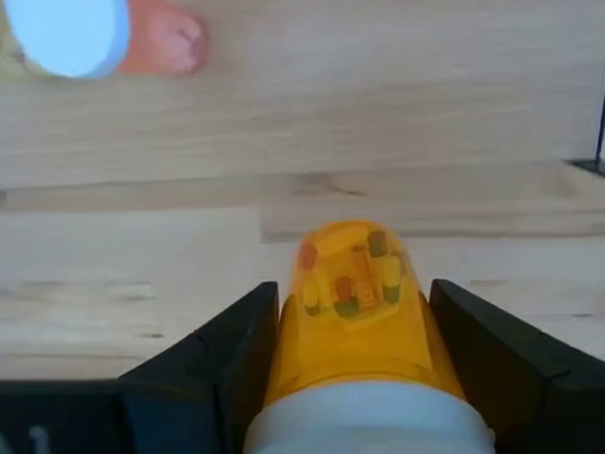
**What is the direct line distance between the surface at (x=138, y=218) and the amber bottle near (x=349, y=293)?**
0.185 m

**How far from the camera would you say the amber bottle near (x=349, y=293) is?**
0.084 m

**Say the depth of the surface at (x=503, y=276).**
0.214 m

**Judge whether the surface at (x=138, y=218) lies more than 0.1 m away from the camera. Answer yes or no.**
yes

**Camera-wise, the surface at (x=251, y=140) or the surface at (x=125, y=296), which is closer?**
the surface at (x=251, y=140)

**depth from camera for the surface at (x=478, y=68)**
0.189 m

